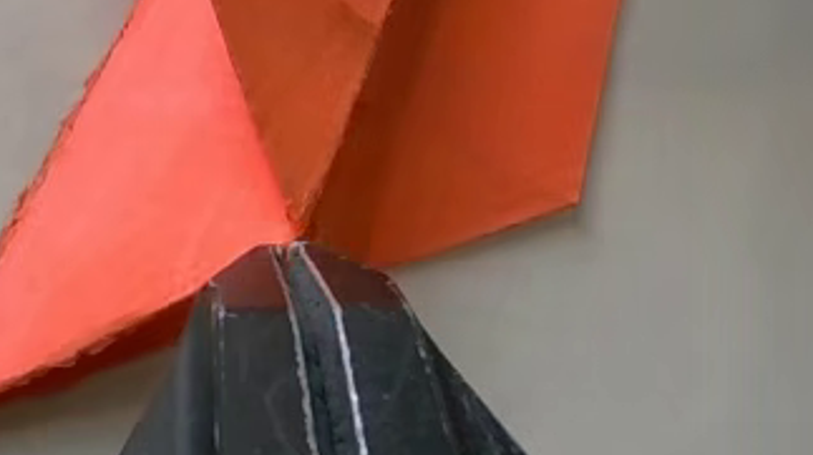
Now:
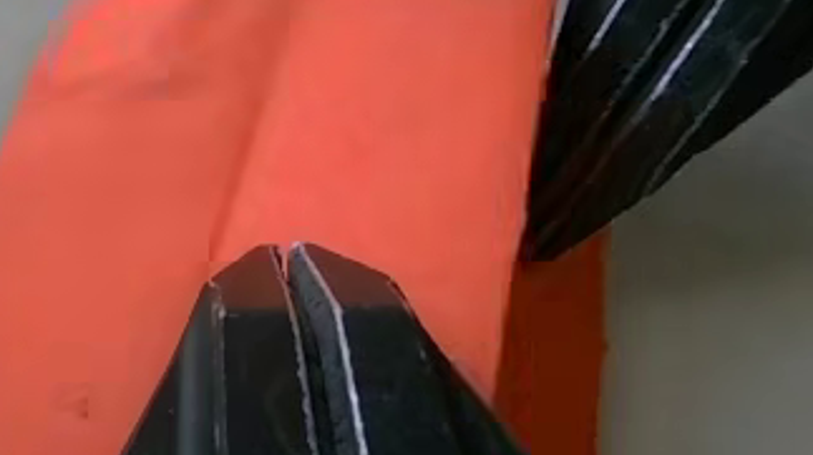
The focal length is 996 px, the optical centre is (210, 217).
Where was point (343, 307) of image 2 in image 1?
on the gripper
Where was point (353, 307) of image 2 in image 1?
on the gripper
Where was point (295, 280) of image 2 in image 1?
on the gripper
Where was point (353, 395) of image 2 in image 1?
on the gripper
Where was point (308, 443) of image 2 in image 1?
on the gripper
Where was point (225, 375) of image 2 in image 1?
on the gripper
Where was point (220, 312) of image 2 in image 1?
on the gripper
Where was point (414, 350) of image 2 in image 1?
on the gripper
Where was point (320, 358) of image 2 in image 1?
on the gripper
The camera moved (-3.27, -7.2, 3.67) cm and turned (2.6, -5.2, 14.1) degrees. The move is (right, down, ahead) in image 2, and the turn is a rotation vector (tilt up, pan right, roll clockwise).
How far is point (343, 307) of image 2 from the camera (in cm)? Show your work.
Match in image 1: it moves with the camera, so can't triangulate
Depth ≈ 7.3 cm
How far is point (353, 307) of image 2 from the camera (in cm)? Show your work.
Match in image 1: it moves with the camera, so can't triangulate
Depth ≈ 7.3 cm
